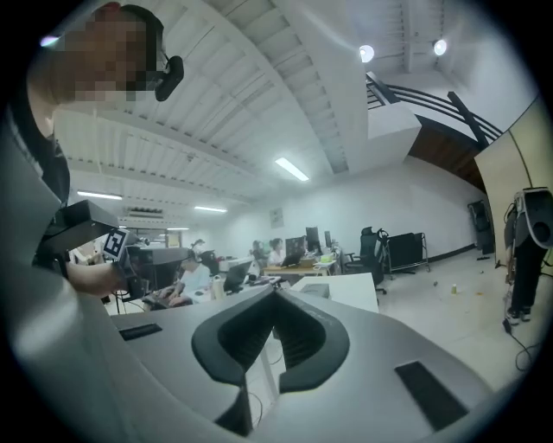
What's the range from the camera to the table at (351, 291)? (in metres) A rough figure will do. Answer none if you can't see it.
0.9

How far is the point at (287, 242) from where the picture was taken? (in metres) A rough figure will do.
2.1

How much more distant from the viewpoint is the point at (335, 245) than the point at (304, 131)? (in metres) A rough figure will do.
1.1

